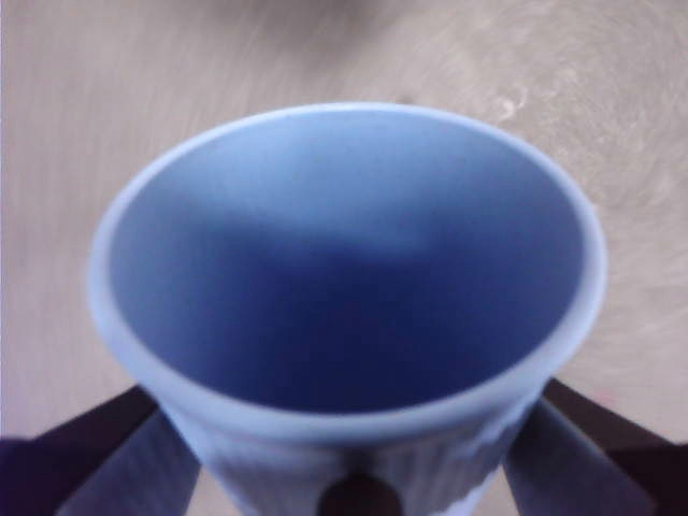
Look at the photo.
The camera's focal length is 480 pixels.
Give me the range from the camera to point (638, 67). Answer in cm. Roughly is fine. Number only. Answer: 27
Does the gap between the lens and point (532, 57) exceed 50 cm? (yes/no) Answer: no
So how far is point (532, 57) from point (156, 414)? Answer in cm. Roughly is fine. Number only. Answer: 24
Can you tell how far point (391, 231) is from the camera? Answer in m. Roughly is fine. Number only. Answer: 0.12
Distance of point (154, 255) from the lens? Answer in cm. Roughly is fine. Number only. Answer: 8
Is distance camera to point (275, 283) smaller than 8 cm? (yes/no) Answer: no
